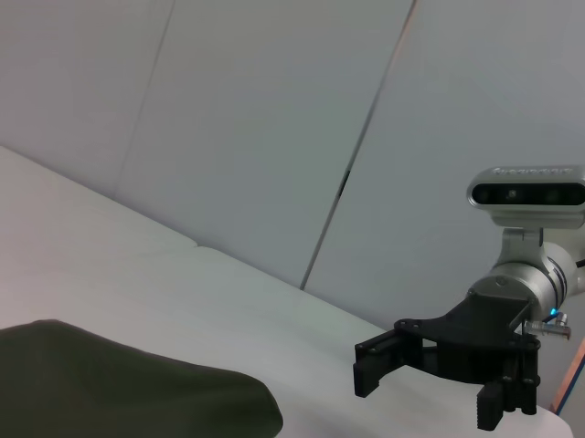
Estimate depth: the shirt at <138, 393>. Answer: 0.418 m
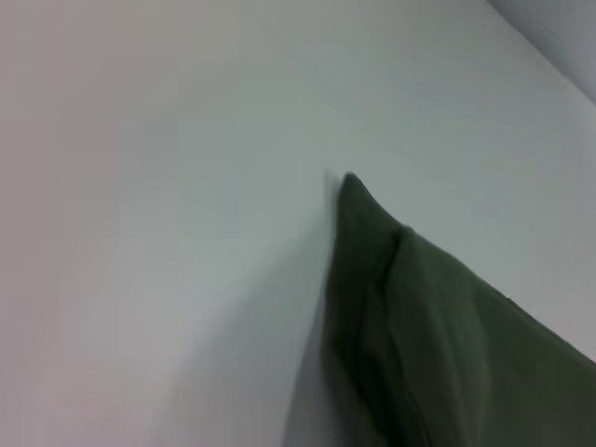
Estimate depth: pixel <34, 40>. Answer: 0.256 m
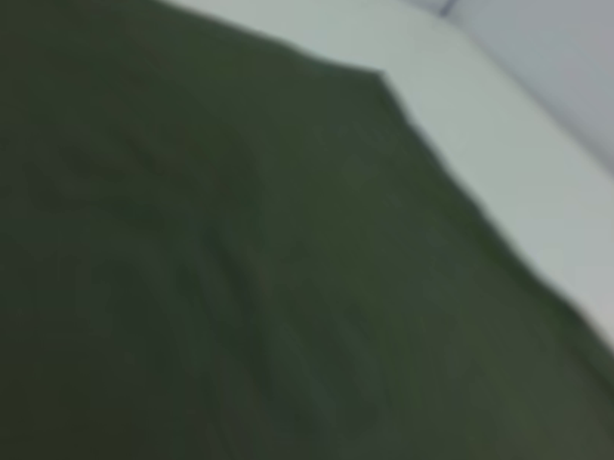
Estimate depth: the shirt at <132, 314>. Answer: 0.329 m
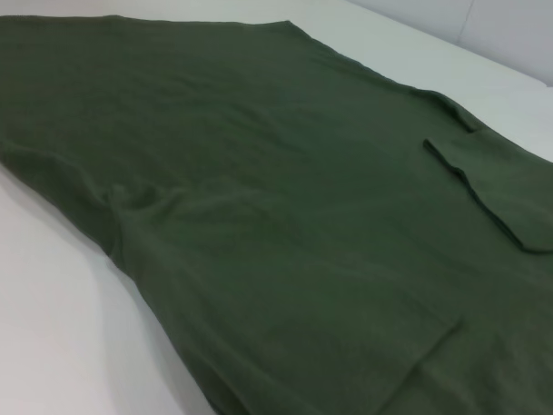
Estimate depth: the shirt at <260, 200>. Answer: 0.386 m
